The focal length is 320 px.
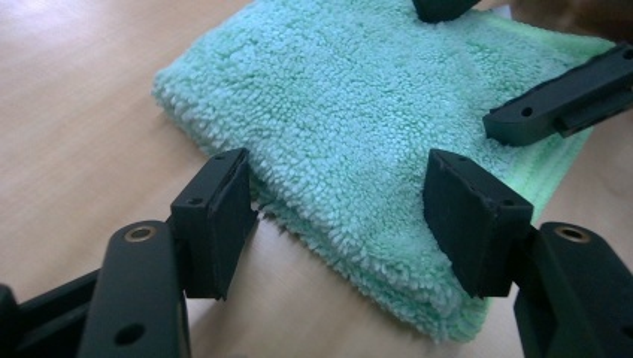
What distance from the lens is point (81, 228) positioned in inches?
3.87

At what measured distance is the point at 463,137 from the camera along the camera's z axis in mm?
101

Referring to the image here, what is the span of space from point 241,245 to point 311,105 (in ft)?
0.149

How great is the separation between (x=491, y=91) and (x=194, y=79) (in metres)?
0.096

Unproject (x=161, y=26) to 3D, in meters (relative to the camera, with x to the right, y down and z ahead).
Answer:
(-0.065, -0.064, 0.136)

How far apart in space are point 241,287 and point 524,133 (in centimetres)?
9.8

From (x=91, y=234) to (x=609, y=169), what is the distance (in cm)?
19.0

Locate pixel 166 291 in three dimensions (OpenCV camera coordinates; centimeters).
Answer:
(-2.5, 1.9, 5.3)

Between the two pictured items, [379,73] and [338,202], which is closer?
[338,202]

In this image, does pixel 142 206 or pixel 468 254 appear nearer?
pixel 468 254

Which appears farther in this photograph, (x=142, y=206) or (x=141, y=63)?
(x=141, y=63)

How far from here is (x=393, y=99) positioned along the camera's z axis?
10.4 cm

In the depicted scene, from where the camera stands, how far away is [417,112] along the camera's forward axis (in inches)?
4.06

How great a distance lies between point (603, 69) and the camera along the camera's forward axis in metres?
0.091

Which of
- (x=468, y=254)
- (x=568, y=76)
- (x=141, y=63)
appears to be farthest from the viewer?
(x=141, y=63)

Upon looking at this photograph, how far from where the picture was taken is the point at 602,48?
0.409 ft

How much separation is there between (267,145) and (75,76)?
8.8 centimetres

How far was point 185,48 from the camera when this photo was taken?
0.132m

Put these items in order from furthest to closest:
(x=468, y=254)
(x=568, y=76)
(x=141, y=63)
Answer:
(x=141, y=63)
(x=568, y=76)
(x=468, y=254)

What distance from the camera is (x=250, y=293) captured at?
9.6 centimetres

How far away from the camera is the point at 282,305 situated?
0.312 ft

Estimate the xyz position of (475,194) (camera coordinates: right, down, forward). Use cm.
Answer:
(3.5, 0.4, 6.9)

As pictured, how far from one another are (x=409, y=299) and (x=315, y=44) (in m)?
0.083
